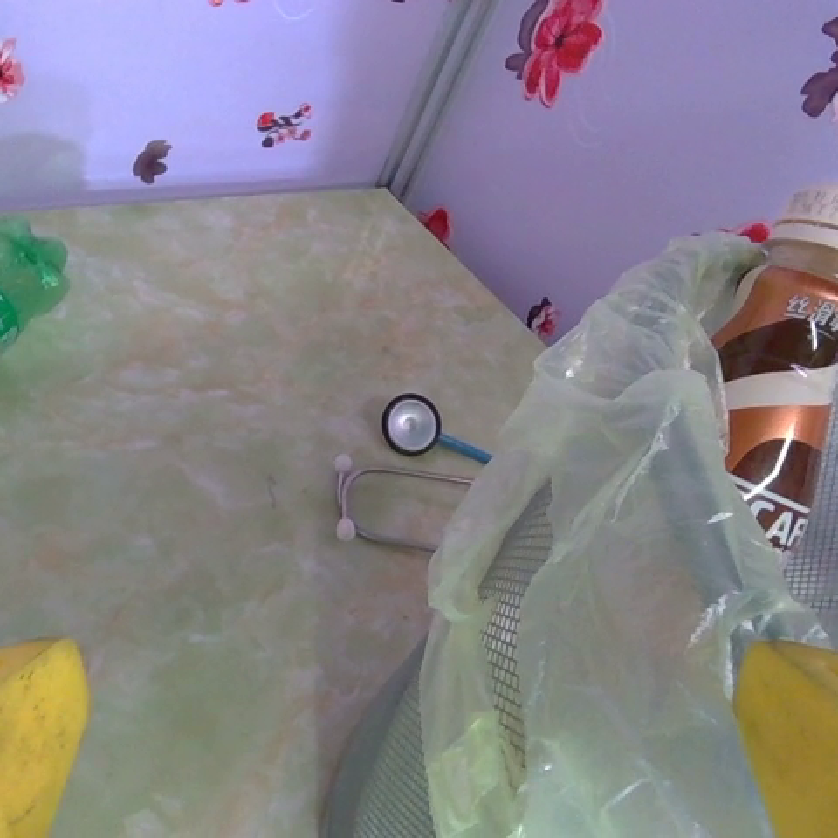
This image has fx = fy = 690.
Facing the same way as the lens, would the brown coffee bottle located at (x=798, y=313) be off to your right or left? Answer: right
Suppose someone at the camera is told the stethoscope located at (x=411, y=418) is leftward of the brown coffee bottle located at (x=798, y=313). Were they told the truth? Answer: yes
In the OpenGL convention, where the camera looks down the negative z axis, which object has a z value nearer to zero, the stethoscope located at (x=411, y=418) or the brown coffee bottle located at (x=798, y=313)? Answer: the brown coffee bottle
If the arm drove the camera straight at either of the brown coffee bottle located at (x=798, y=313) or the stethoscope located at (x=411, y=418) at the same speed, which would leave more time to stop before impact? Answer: the stethoscope
